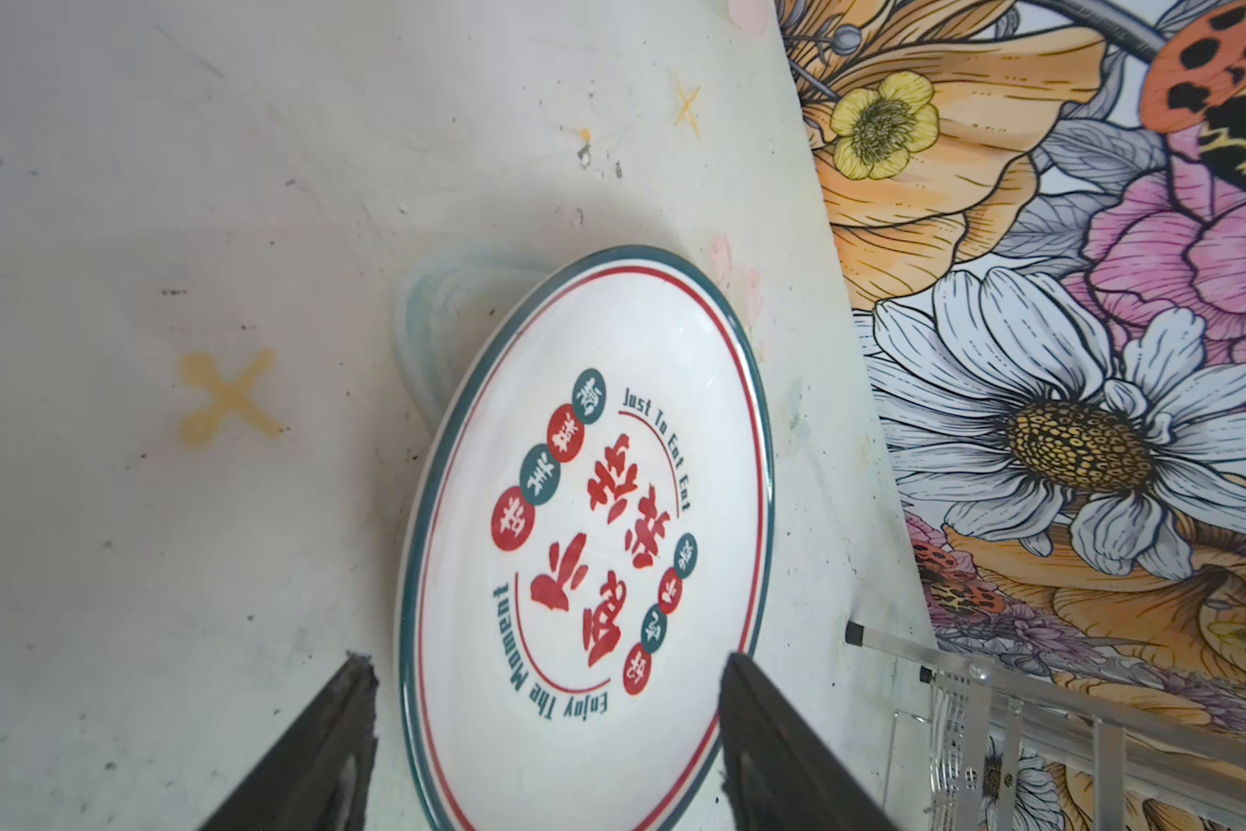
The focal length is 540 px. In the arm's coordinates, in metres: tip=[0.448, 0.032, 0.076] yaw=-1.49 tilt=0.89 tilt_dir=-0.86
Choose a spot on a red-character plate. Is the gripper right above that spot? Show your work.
Red-character plate: at (588, 546)
Going straight down, the gripper lands at: (417, 623)
Error right in the picture ≈ 0.081 m
Error up in the picture ≈ -0.003 m
Picture right, in the arm's axes = (cos(yaw), sin(yaw)) = (cos(-1.49), sin(-1.49)) = (0.081, -0.997)
Picture up, in the arm's axes = (-sin(yaw), cos(yaw)) = (0.997, 0.081)
Move = error right × picture right + error up × picture up = 0.081 × (0.081, -0.997) + (-0.003) × (0.997, 0.081) = (0.004, -0.081) m
Target = tip + move = (0.448, 0.032) + (0.004, -0.081) = (0.452, -0.049) m
Distance to move = √(0.004² + (-0.081)²) = 0.081 m
Lined up (within 0.02 m)? 0.081 ≥ 0.02, so no
